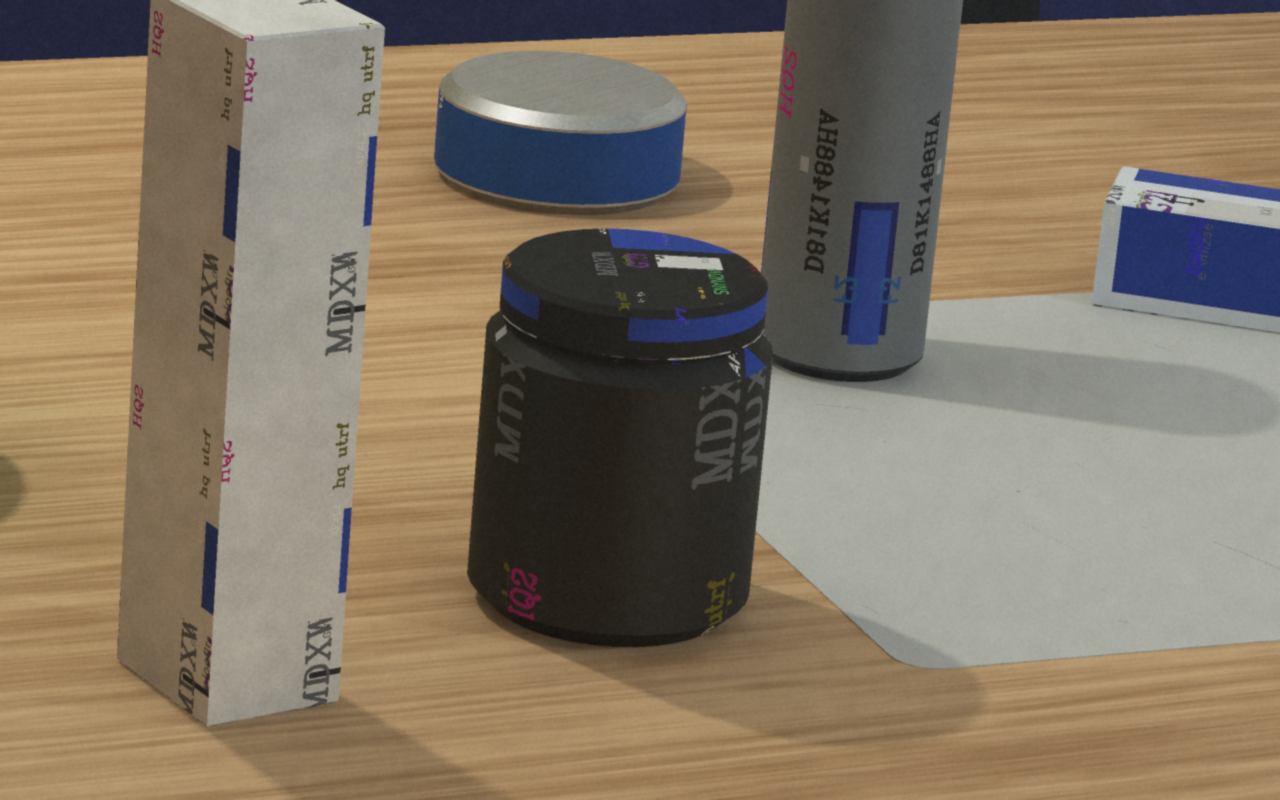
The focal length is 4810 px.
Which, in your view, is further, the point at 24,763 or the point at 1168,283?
the point at 1168,283

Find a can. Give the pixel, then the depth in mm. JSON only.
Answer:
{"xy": [560, 132], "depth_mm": 1607}

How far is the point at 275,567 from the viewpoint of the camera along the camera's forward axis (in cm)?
119.6

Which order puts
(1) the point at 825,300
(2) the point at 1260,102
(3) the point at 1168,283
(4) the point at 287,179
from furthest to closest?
1. (2) the point at 1260,102
2. (3) the point at 1168,283
3. (1) the point at 825,300
4. (4) the point at 287,179

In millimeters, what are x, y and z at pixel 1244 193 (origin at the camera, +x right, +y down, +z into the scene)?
(199, -68, 1584)

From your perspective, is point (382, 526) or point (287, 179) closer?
point (287, 179)

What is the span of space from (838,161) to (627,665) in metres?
0.251

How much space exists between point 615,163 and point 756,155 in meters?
0.102

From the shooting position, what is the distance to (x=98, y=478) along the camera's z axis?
4.446 ft

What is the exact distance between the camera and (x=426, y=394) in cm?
144.3

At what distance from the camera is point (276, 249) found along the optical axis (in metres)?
1.164

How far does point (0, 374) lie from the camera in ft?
4.685

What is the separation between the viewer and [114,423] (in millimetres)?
1397

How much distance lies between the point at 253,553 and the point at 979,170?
1.889 feet

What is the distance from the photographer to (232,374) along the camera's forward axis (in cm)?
116.9

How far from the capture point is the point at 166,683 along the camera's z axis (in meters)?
1.214

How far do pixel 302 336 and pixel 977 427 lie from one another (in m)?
0.335

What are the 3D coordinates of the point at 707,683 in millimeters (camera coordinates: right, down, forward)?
(18, 74, 1254)
